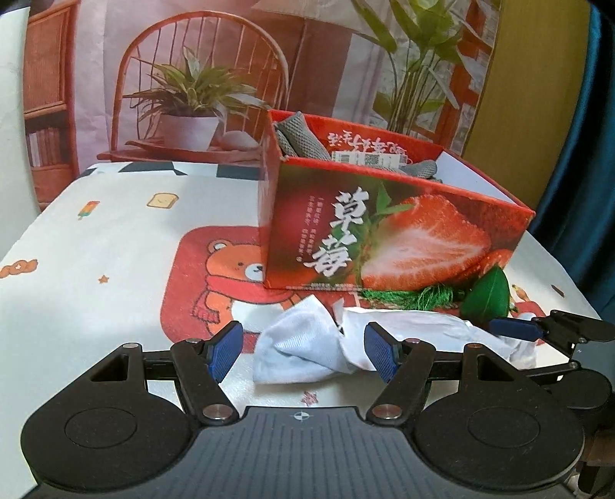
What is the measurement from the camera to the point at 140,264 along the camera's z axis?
0.816ft

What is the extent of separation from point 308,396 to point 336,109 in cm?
58.6

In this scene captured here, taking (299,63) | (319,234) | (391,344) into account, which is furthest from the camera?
(299,63)

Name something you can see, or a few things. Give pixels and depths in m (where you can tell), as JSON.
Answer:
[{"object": "clear plastic bag", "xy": [308, 349]}, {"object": "red strawberry box", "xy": [384, 230], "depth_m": 0.235}, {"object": "blue curtain", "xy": [580, 154]}, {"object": "round table", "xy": [96, 238], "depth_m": 0.263}]

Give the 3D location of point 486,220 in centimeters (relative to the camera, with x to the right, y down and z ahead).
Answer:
(18.0, -3.3, 24.4)

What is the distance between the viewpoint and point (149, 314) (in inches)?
8.07

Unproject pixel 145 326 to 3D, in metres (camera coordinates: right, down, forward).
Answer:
(-0.125, 0.057, 0.195)

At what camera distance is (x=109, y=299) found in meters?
0.20

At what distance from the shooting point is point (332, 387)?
0.616 ft

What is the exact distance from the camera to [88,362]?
15.2cm

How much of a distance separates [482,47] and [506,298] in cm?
66.3

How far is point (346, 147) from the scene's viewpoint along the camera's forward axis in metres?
0.40

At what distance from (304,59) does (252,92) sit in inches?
5.13

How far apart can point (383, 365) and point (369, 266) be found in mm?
161

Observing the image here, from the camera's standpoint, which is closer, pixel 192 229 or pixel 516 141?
pixel 192 229

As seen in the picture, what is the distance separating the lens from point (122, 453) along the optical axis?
0.04 m

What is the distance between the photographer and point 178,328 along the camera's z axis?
7.95 inches

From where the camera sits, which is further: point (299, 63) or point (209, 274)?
point (299, 63)
